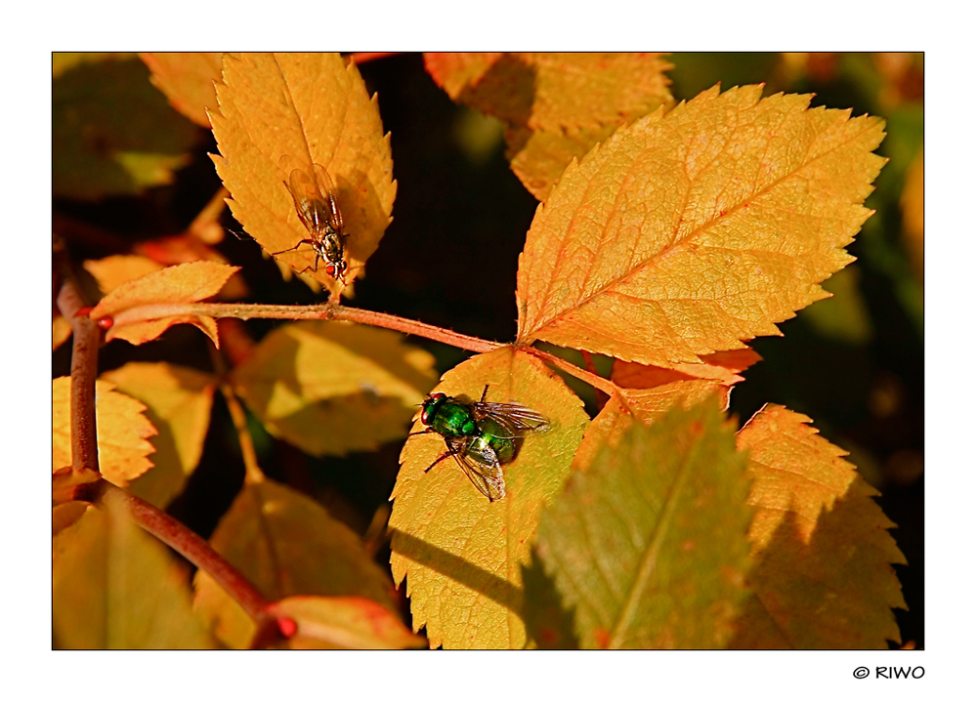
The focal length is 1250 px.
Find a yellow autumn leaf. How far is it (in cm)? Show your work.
Position in the image: (696, 227)
Edges: (520, 314), (880, 136)
Size in the image = √((880 − 520)² + (314 − 136)²) = 402 px
Physical size ≈ 3.3 cm
Depth = focal length × physical size / size in the image = 1250 × 3.3 / 402 = 10.3 cm
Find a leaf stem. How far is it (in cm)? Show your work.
Position in the image: (305, 314)
Edges: (117, 314), (498, 344)
Size in the image = √((498 − 117)² + (344 − 314)²) = 382 px
Physical size ≈ 3.2 cm
Depth = focal length × physical size / size in the image = 1250 × 3.2 / 382 = 10.5 cm
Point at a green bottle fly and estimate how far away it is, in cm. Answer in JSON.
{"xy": [480, 435], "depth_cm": 10.4}
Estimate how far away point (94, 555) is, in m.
0.080
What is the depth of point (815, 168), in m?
0.099
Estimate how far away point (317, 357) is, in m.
0.132
